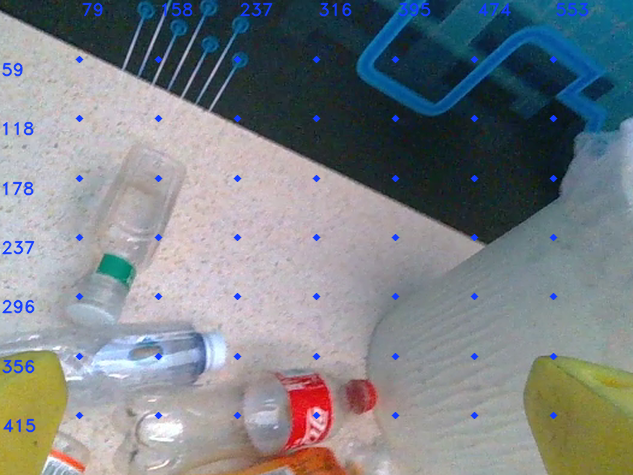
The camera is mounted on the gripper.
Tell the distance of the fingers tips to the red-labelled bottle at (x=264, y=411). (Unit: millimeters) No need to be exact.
About 290 mm.
